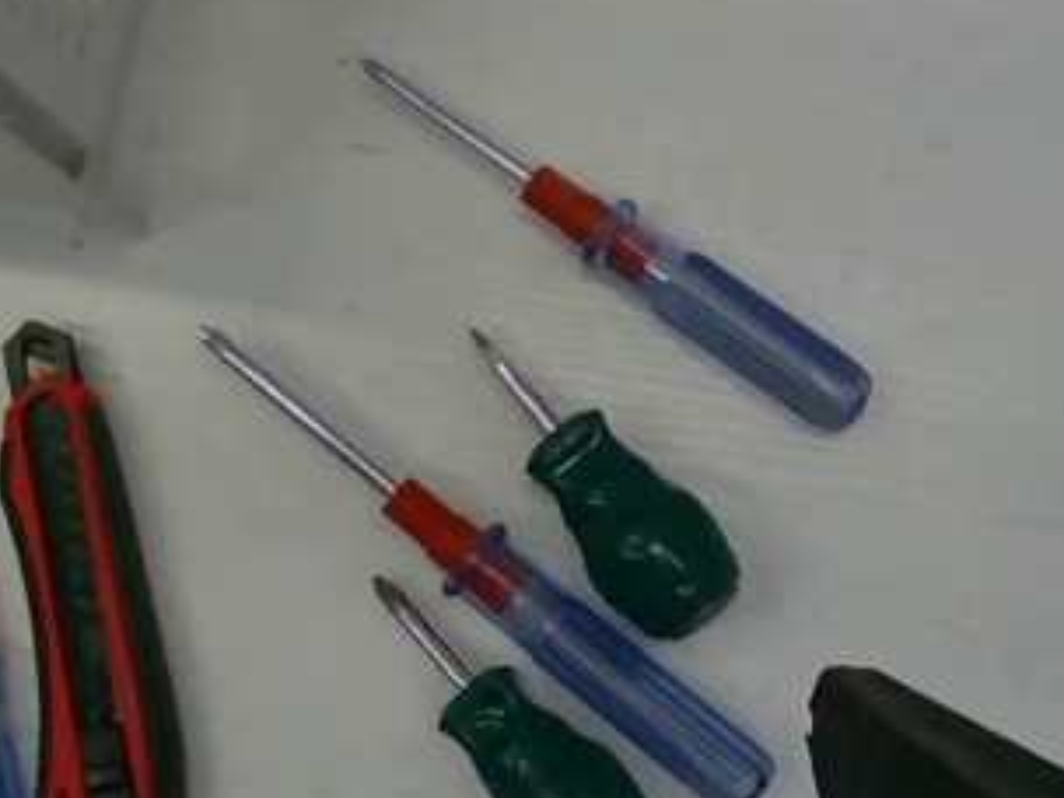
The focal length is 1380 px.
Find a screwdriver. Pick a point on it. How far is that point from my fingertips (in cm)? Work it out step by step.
Where the fingertips would meet: pixel (390, 705), depth ≈ 14.9 cm
Screwdriver: pixel (691, 288), depth ≈ 34.4 cm
Forward = object depth − fingertip depth = 34.4 − 14.9 = 19.5 cm
Right of the fingertips ≈ 7.2 cm
Down from the fingertips ≈ -7.3 cm
Straight-line distance = √(forward² + right² + down²) = √(19.5² + 7.2² + (-7.3)²) = 22.0 cm
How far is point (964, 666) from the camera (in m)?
0.35
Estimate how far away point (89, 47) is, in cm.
34.4
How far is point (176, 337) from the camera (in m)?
0.38
